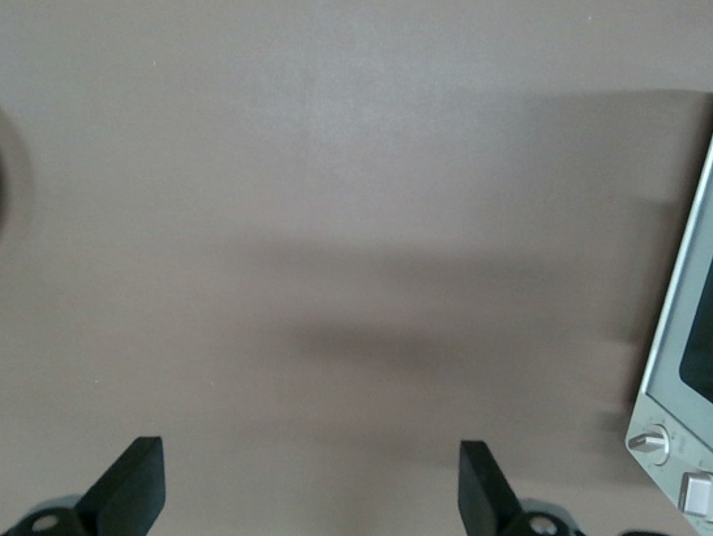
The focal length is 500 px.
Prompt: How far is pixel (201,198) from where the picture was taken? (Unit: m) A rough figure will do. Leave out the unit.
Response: 0.52

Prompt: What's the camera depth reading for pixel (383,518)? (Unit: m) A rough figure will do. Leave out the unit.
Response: 0.59

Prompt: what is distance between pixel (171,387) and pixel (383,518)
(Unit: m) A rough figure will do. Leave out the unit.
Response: 0.29

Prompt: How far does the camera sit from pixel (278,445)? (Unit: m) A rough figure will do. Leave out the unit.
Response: 0.57

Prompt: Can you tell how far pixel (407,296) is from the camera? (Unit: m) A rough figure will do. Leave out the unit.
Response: 0.53

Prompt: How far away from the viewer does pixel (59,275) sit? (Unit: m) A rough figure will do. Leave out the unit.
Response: 0.54

